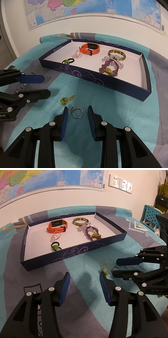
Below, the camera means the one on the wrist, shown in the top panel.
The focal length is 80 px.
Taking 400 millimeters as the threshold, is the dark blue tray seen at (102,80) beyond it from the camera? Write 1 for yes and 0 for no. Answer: 0
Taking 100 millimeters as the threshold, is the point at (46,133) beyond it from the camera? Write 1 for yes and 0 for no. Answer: 0
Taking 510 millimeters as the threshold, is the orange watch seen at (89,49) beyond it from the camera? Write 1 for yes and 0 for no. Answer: 0
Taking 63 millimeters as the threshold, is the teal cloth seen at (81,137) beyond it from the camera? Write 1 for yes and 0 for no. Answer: 1
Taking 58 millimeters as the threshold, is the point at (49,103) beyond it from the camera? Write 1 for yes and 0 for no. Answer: 1
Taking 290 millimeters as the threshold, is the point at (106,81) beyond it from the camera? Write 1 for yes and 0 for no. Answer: 0
